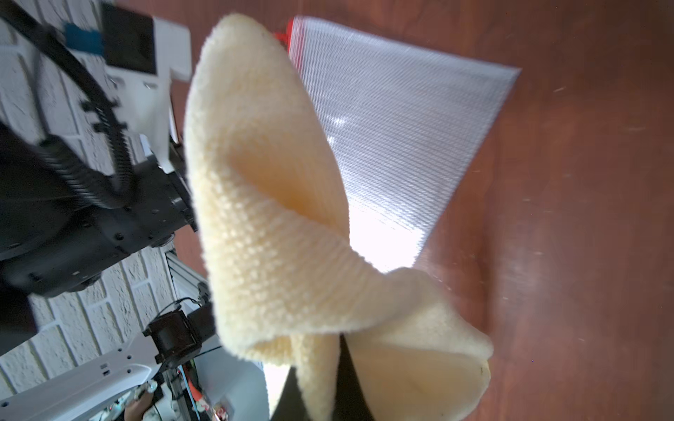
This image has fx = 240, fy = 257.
From this vantage point, how far off is pixel 54,371? Round it.
approx. 55 cm

From this vantage point, how far off is pixel 602,52? Round it.
approx. 12 cm

From this vantage point, how far off is pixel 459,281? Round it.
approx. 20 cm

From this vantage point, how far off is pixel 570,175? Round it.
approx. 14 cm

From this vantage point, how far off is pixel 184,271? Round it.
approx. 61 cm

From this vantage point, how far off is pixel 123,210? Round it.
approx. 17 cm

Estimate the distance that separates pixel 54,371 and pixel 459,281. Round it.
approx. 89 cm

